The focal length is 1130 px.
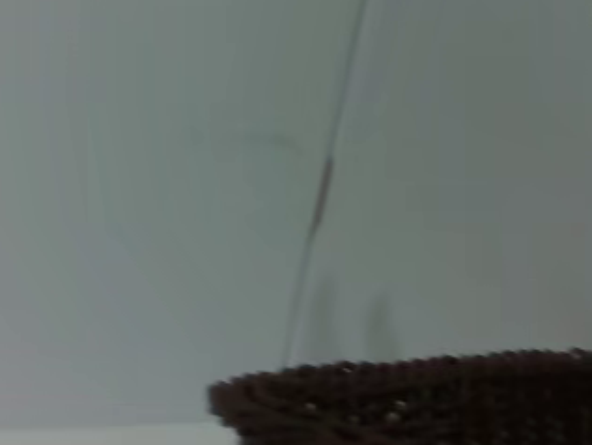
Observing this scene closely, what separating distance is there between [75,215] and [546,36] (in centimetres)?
35.5

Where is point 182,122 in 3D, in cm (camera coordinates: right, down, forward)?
(-5.8, -5.1, 57.8)

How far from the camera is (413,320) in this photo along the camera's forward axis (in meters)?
0.74

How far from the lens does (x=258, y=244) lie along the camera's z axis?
636 mm

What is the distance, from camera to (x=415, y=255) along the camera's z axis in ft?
2.37

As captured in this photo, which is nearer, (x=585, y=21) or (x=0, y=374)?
(x=0, y=374)

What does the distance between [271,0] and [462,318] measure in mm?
281

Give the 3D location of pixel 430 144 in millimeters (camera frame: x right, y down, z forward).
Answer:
(82, -48, 706)

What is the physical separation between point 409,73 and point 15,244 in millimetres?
266

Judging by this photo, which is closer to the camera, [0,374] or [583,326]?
[0,374]

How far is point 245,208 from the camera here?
0.62m

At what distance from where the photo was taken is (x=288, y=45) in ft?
2.00

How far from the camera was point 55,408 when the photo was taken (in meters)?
0.57

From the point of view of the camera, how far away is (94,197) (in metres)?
0.55

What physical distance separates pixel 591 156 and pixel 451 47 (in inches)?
6.91

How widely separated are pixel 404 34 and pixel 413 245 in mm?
136

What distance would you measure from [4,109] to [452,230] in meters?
0.33

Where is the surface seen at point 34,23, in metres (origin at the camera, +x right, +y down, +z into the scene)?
(-0.118, -0.090, 0.508)

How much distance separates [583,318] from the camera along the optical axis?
86.4 cm

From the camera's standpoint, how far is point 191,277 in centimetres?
61.0

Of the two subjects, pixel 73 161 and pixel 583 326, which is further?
pixel 583 326
